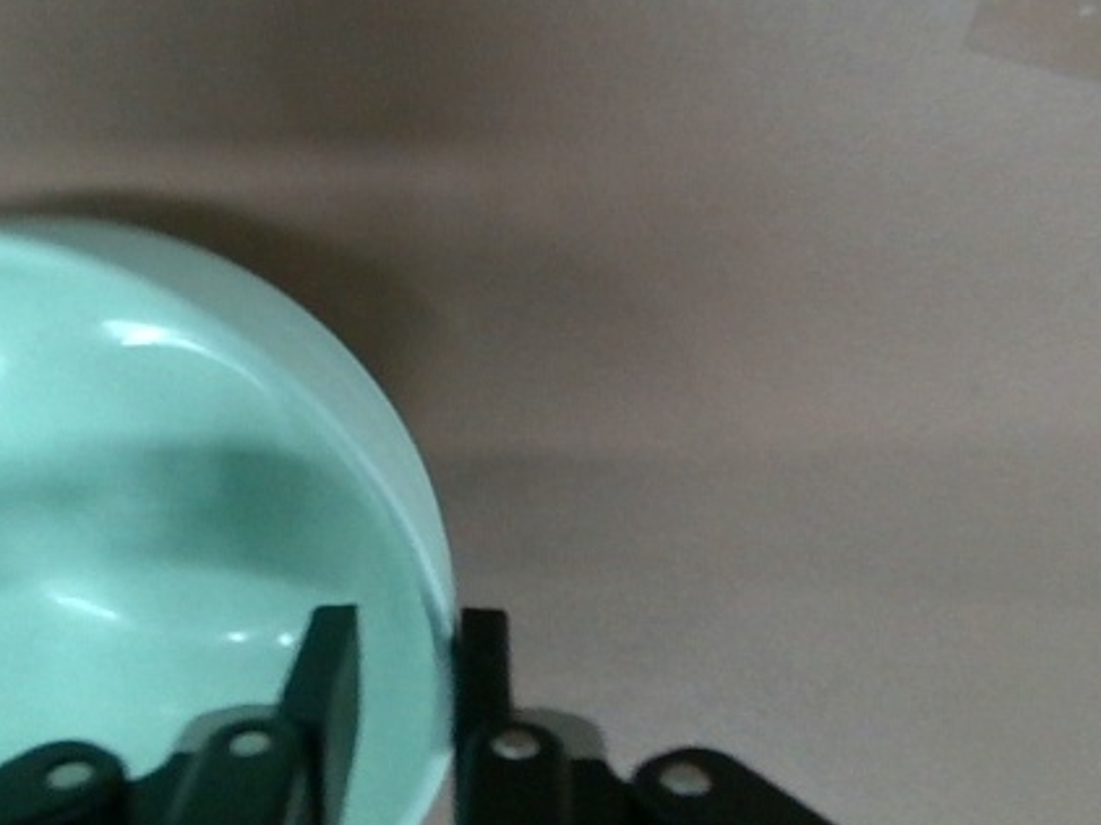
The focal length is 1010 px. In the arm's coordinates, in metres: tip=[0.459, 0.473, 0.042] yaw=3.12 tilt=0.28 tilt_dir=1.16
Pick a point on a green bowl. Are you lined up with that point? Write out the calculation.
Green bowl: at (32, 507)
Going straight down, the gripper lands at: (420, 633)
Offset right in the image ~ -0.082 m
Offset up in the image ~ 0.003 m
Image right, in the arm's axes = (cos(yaw), sin(yaw)) = (cos(3.12), sin(3.12)) = (-1.000, 0.022)
Image up, in the arm's axes = (-sin(yaw), cos(yaw)) = (-0.022, -1.000)
Move = offset right * image right + offset up * image up = -0.082 * (-1.000, 0.022) + 0.003 * (-0.022, -1.000) = (0.082, -0.005) m
Goal = tip + move = (0.459, 0.473) + (0.082, -0.005) = (0.541, 0.468) m
Distance to move = sqrt(0.082**2 + (-0.005)**2) = 0.082 m
Lined up (within 0.02 m)? 0.082 >= 0.02, so no
